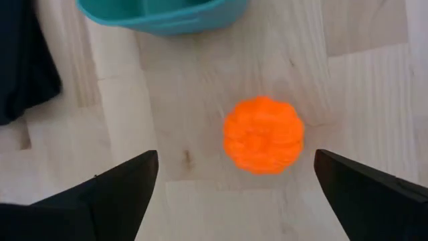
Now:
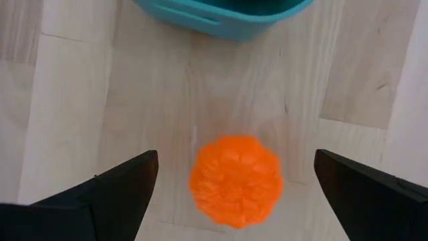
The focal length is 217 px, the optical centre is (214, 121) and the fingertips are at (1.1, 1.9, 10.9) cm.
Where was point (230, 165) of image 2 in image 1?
[248, 123]
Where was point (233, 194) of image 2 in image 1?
[258, 145]
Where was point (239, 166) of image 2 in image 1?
[255, 121]
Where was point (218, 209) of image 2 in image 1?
[251, 161]
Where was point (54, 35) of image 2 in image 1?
[105, 77]
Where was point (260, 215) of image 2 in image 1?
[289, 155]
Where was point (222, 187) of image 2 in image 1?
[247, 142]
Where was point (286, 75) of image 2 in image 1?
[281, 33]
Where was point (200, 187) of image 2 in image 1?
[232, 148]
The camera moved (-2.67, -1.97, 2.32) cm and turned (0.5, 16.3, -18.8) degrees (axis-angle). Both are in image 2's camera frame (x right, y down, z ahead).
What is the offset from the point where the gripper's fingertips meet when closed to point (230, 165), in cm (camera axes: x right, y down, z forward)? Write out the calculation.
In image 1: (248, 123)
Lens distortion: small
Without the rotation = (248, 123) rotated by (-0.5, -16.3, 18.8) degrees = (184, 126)
Shift in x = 184 - 230 = -46 px
Pixels from centre = 184 - 214 = -30 px
Depth = (focal length * move right - pixels from centre * move ahead) / shift = (217 * (-2.67) - (-30) * 2.32) / (-46) = (-579.39 - (-69.6)) / (-46) = -509.79 / (-46) = 11.1 cm
Right of the camera = (x - centre x) * depth / focal length = (230 - 214) * 11.1 / 217 = 0.8 cm
Down from the camera = (y - centre y) * depth / focal length = (165 - 121) * 11.1 / 217 = 2.3 cm
Offset = (right, down, depth) - fingertips = (0.8, 2.3, 11.1) - (1.1, 1.9, 10.9) = (-0.3, 0.4, 0.2) cm
Between the fingers? yes
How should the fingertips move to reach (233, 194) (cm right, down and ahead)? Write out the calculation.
In image 1: (258, 145)
Lens distortion: small
Without the rotation = (258, 145) rotated by (-0.5, -16.3, 18.8) degrees = (186, 149)
Shift in x = 186 - 233 = -47 px
Pixels from centre = 186 - 214 = -28 px
Depth = (focal length * move right - pixels from centre * move ahead) / shift = (217 * (-2.67) - (-28) * 2.32) / (-47) = (-579.39 - (-64.96)) / (-47) = -514.43 / (-47) = 10.9 cm
Right of the camera = (x - centre x) * depth / focal length = (233 - 214) * 10.9 / 217 = 1.0 cm
Down from the camera = (y - centre y) * depth / focal length = (194 - 121) * 10.9 / 217 = 3.7 cm
Offset = (right, down, depth) - fingertips = (1.0, 3.7, 10.9) - (1.1, 1.9, 10.9) = (-0.1, 1.8, 0.0) cm
Between the fingers? maybe
